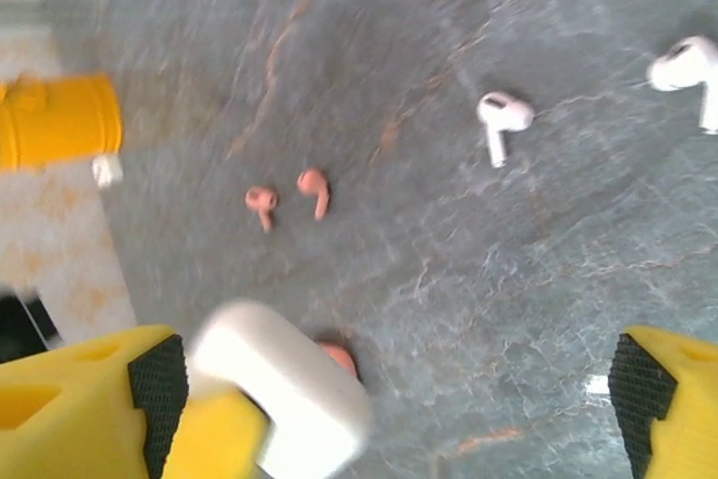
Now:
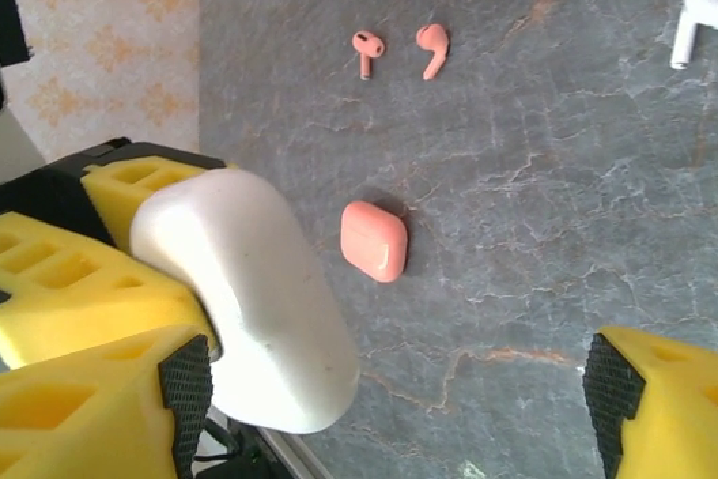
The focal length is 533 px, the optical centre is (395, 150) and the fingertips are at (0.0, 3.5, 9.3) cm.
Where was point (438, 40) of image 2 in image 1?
[317, 181]
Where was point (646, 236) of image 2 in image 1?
[533, 304]
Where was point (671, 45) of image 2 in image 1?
[489, 149]
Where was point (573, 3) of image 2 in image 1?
[409, 128]
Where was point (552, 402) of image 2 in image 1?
[523, 475]
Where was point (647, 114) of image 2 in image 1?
[495, 205]
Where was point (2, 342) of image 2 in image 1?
out of view
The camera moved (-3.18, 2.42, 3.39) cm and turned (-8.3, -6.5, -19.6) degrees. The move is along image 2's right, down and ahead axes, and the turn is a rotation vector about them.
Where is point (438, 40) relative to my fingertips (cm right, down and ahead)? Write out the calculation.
In image 1: (317, 181)
Lens distortion: small
Corrected for the turn = (317, 181) rotated by (8.3, 6.5, 19.6) degrees = (384, 87)
Disparity in x = 384 - 438 = -54 px
Pixels from centre = 384 - 395 = -11 px
Depth = (focal length * move right - pixels from centre * move ahead) / disparity = (533 * (-3.18) - (-11) * 3.39) / (-54) = (-1694.94 - (-37.29)) / (-54) = -1657.65 / (-54) = 30.7 cm
Right of the camera = (x - centre x) * depth / focal length = (438 - 395) * 30.7 / 533 = 2.5 cm
Down from the camera = (y - centre y) * depth / focal length = (40 - 150) * 30.7 / 533 = -6.3 cm
From the fingertips = (right, down, depth) - fingertips = (2.5, -6.3, 30.7) - (0.0, 3.5, 9.3) = (2.5, -9.8, 21.4) cm
Between the fingers? no
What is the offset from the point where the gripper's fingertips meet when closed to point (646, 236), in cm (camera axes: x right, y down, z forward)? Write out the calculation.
In image 1: (533, 304)
Lens distortion: small
Corrected for the turn = (533, 304) rotated by (8.3, 6.5, 19.6) degrees = (545, 275)
Disparity in x = 545 - 646 = -101 px
Pixels from centre = 545 - 395 = 150 px
Depth = (focal length * move right - pixels from centre * move ahead) / disparity = (533 * (-3.18) - 150 * 3.39) / (-101) = (-1694.94 - 508.5) / (-101) = -2203.44 / (-101) = 21.8 cm
Right of the camera = (x - centre x) * depth / focal length = (646 - 395) * 21.8 / 533 = 10.3 cm
Down from the camera = (y - centre y) * depth / focal length = (236 - 150) * 21.8 / 533 = 3.5 cm
From the fingertips = (right, down, depth) - fingertips = (10.3, 3.5, 21.8) - (0.0, 3.5, 9.3) = (10.3, 0.0, 12.5) cm
Between the fingers? no
